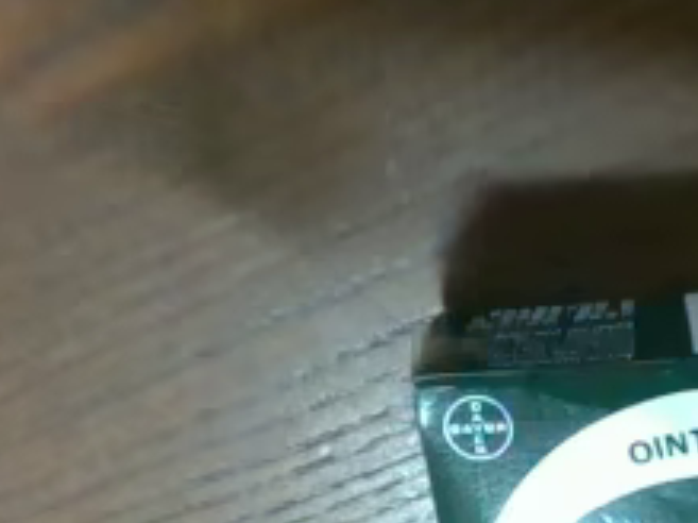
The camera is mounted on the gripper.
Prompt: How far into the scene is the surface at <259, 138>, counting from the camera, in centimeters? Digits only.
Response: 13.5

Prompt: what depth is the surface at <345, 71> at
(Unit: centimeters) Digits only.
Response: 12.9

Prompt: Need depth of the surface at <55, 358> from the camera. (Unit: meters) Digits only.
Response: 0.151

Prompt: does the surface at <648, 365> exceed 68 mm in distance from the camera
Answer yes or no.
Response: Yes

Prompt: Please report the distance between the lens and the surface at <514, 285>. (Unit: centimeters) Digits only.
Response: 13.1

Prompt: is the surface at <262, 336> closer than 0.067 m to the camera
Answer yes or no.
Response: No

